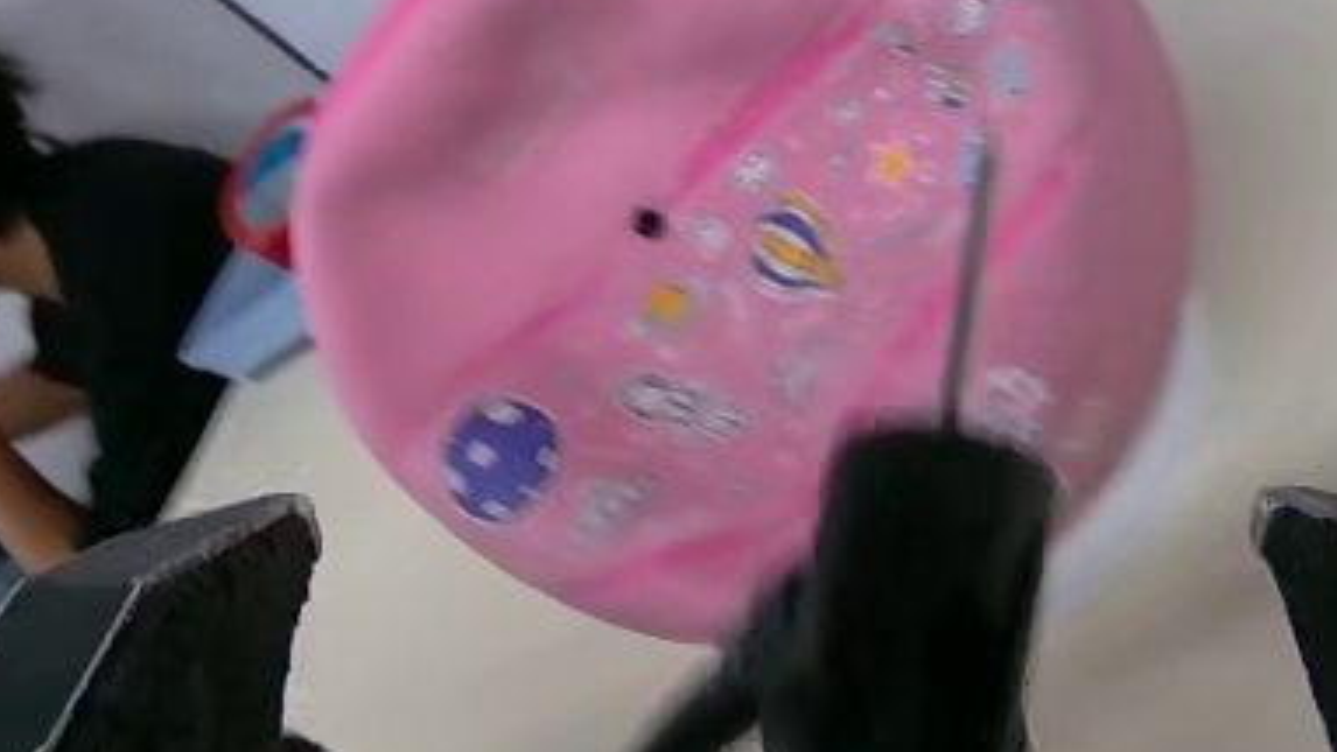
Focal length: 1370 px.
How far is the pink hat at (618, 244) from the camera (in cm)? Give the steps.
Actual size ≈ 16.9 cm
Edge pixels: (324, 350), (1161, 49)
Apparent size = sqrt((1161 - 324)^2 + (350 - 49)^2) = 889 px
Distance from the camera = focal length * actual size / apparent size = 1370 * 16.9 / 889 = 26.0 cm
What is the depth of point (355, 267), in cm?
28.1
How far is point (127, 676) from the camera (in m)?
0.070
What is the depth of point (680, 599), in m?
0.255
